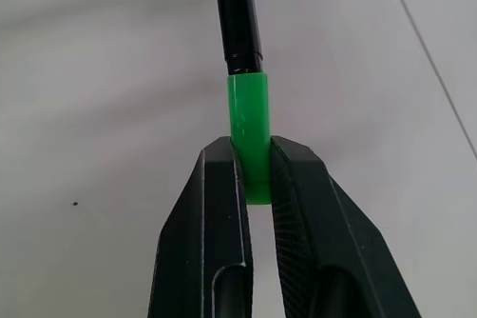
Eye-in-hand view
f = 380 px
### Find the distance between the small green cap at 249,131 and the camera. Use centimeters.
9.5cm.

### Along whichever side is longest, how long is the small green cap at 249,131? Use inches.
1.3in.

